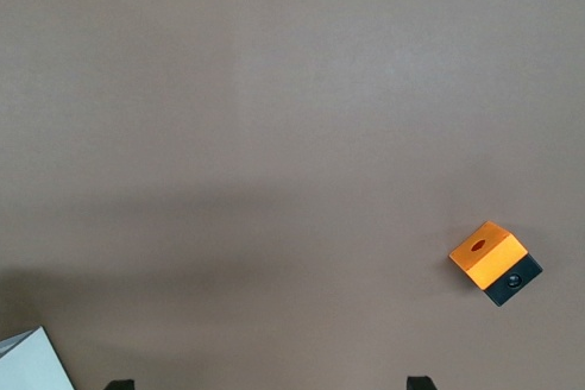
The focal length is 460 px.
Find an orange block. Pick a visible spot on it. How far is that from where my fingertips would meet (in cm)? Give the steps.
Where the fingertips would meet: pixel (272, 385), depth ≈ 16.4 cm
Orange block: pixel (491, 251), depth ≈ 55.3 cm
Forward = object depth − fingertip depth = 55.3 − 16.4 = 38.9 cm
Right of the fingertips ≈ 23.9 cm
Down from the fingertips ≈ -2.0 cm
Total distance = √(forward² + right² + down²) = √(38.9² + 23.9² + (-2.0)²) = 45.7 cm
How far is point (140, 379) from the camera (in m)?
0.68
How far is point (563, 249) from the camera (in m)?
0.63
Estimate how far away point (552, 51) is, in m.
0.57
